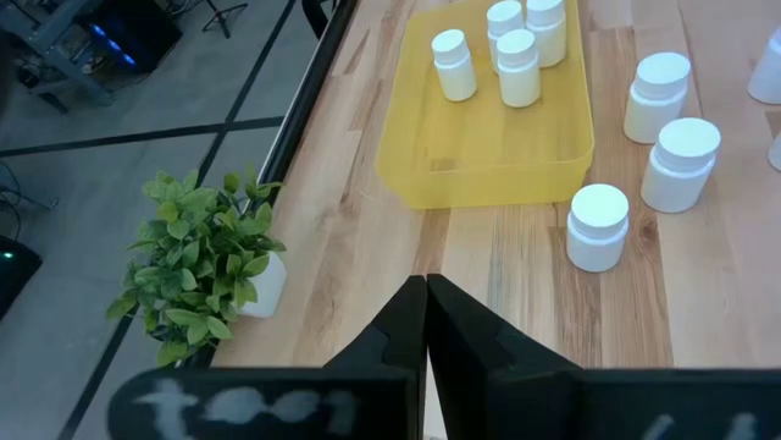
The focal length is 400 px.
If the gripper closed right now aiming at the white pill bottle seen at (448, 43), on which side of the white pill bottle seen at (448, 43), from the camera's view, would the gripper close, left or right? Answer: left
Quick one, camera's view: which side of the white pill bottle seen at (448, 43) is farther from the gripper, left or right? Answer: right
